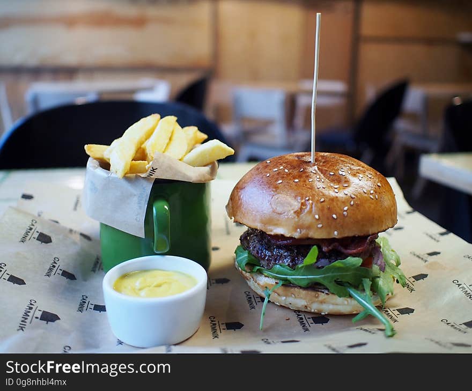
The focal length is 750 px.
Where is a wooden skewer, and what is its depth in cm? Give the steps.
Pixel: (315, 84)
Opposite edges: (311, 162), (318, 12)
Span in pixels = sqrt((318 - 311)^2 + (162 - 12)^2) = 150 px
True span ≈ 9.9 cm
Distance = focal length * true span / span in pixels = 750 * 9.9 / 150 = 49.5 cm
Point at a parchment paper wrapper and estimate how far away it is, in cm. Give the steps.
Pixel: (133, 191)
Opposite edges: (84, 207), (216, 163)
Span in pixels = sqrt((216 - 84)^2 + (207 - 163)^2) = 139 px
True span ≈ 9.2 cm
Distance = focal length * true span / span in pixels = 750 * 9.2 / 139 = 49.6 cm
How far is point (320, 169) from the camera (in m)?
0.52
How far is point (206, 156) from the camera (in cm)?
50.7
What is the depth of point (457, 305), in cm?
50.0
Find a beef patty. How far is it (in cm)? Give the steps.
Pixel: (299, 251)
Opposite edges: (242, 247), (375, 249)
Span in pixels = sqrt((375 - 242)^2 + (249 - 247)^2) = 133 px
True span ≈ 9.0 cm
Distance = focal length * true span / span in pixels = 750 * 9.0 / 133 = 50.8 cm
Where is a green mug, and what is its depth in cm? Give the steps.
Pixel: (165, 227)
Opposite edges: (102, 257), (209, 205)
Span in pixels = sqrt((209 - 102)^2 + (257 - 205)^2) = 119 px
True span ≈ 8.1 cm
Distance = focal length * true span / span in pixels = 750 * 8.1 / 119 = 51.1 cm
